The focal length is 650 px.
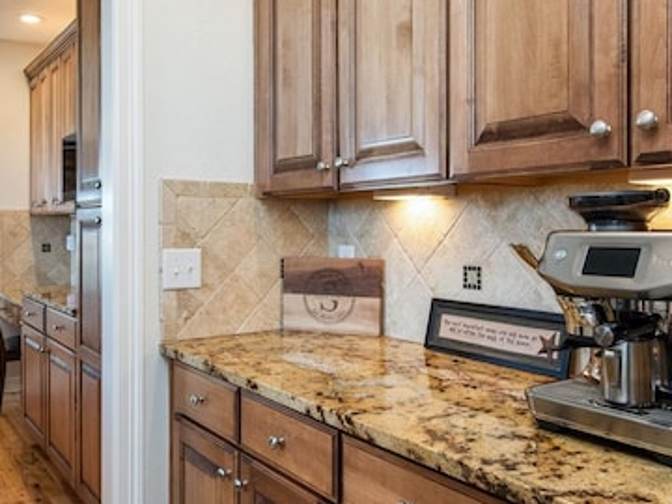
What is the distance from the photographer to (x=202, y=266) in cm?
198

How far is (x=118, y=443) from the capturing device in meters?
1.86

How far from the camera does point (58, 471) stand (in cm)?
310

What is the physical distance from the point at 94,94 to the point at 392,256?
1283mm

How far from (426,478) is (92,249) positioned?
1.76m

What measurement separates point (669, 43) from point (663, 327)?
17.5 inches

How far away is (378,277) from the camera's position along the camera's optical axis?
2037mm

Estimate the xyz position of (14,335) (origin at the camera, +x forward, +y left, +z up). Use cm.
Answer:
(432, 217, -56)

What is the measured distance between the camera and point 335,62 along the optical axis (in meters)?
1.76

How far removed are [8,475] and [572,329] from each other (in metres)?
3.06

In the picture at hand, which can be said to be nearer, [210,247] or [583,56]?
[583,56]

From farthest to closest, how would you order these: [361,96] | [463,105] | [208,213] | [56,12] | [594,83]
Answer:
[56,12] → [208,213] → [361,96] → [463,105] → [594,83]

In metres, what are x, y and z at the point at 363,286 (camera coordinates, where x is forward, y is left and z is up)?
(2.05, -0.08, -0.11)

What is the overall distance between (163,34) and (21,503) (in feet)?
7.33

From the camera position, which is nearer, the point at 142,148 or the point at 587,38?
the point at 587,38

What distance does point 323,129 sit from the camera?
1.79 meters

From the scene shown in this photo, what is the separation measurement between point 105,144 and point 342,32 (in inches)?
29.6

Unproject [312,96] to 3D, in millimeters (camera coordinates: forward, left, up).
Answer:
(1835, 67, 438)

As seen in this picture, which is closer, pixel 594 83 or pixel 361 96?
pixel 594 83

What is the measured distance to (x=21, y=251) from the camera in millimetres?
4765

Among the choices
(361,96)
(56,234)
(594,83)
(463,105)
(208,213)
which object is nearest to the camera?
(594,83)

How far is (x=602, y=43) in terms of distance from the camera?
3.72ft

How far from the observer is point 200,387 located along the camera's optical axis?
172 centimetres
